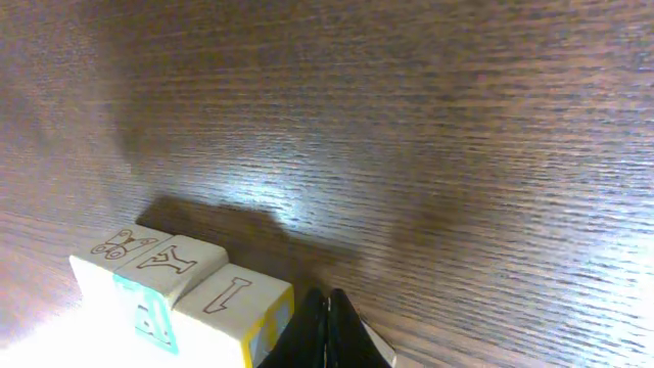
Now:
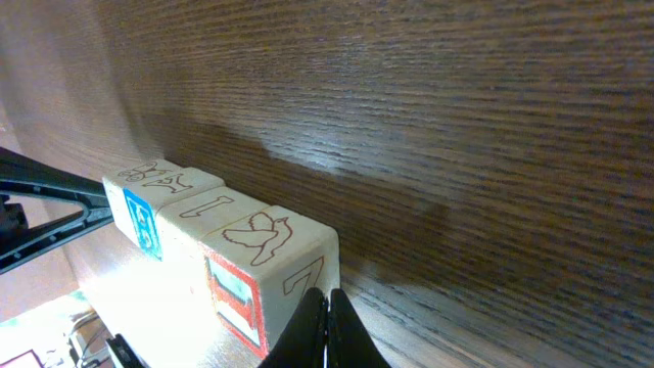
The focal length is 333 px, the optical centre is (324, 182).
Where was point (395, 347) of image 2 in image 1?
out of view
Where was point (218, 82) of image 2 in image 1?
[219, 157]
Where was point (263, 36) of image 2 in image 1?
[280, 120]
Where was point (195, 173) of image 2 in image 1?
[188, 242]
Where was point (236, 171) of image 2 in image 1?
[241, 240]
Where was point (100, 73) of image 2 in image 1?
[35, 134]
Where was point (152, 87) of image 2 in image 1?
[122, 155]
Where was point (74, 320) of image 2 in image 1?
out of view
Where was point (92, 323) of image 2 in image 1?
out of view
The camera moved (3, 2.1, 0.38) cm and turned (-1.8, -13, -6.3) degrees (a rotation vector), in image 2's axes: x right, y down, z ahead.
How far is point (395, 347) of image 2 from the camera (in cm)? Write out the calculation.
Match in image 1: out of view, so can't triangulate
Estimated depth ≈ 10.0 cm
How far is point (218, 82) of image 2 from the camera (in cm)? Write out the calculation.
Match in image 1: (219, 157)
Lens distortion: small
Corrected for the turn = (219, 157) rotated by (1.8, 13, 6.3) degrees = (301, 141)
Shift in x = 301 - 218 = 83 px
Pixels from centre = 301 - 324 = -23 px
Depth = (focal length × move right - pixels from centre × move ahead) / shift = (333 × 3 - (-23) × 0.38) / 83 = (999 - (-8.74)) / 83 = 1007.74 / 83 = 12.1 cm
